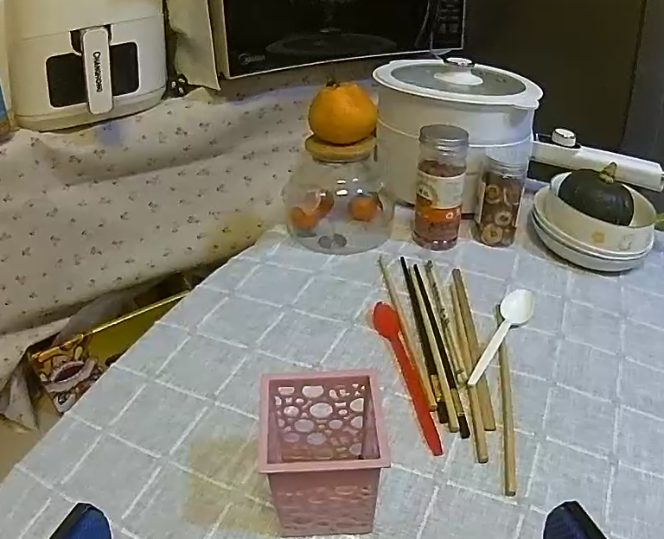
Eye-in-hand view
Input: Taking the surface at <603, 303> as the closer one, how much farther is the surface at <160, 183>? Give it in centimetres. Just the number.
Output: 19.8
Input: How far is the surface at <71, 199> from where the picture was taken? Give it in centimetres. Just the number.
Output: 69.0
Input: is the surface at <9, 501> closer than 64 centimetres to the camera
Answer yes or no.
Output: yes
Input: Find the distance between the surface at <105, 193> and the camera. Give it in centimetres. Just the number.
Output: 72.0
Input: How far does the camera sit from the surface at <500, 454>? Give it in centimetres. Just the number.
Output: 40.1
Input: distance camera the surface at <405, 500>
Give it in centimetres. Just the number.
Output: 36.9
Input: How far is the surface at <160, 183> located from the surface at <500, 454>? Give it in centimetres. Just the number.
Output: 60.5
